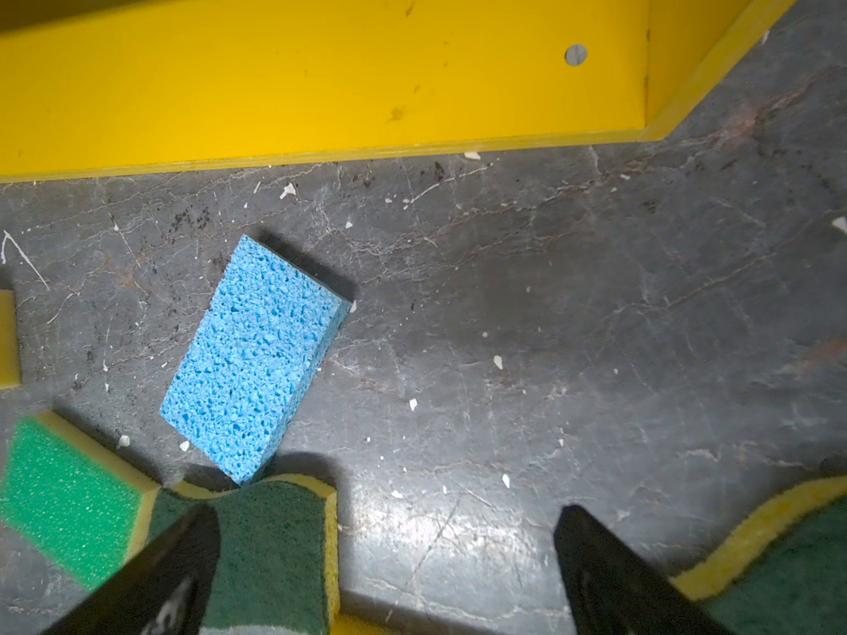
If you cropped rows off the top of the photo one at a time, which of the bright green sponge near (75, 498) or the light blue sponge near (270, 322) would disappear first?

the light blue sponge

Which side should I shove the bright green sponge near (75, 498) from, right or left, so it slides out of the frame across the more distant side edge?

left

Scanning the photo from the right edge inward, does the bright green sponge near (75, 498) show up earlier than the light blue sponge near (270, 322)?

no

